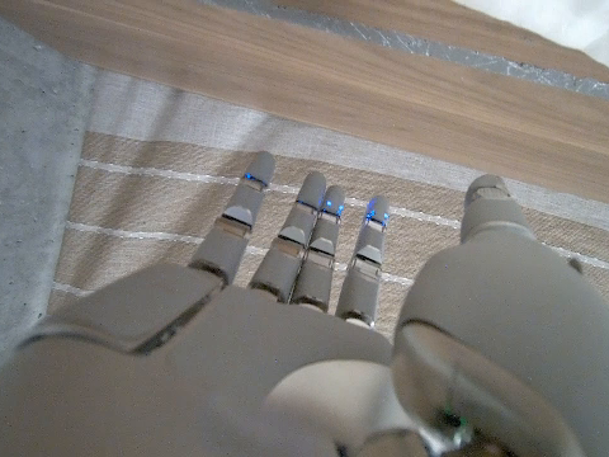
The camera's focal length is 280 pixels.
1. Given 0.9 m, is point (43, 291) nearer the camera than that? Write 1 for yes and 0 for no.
1
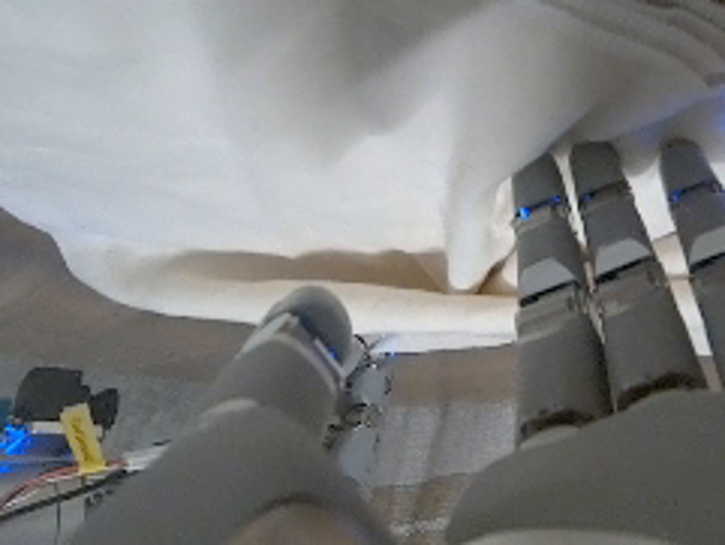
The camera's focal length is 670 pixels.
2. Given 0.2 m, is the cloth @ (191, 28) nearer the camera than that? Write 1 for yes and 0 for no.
1
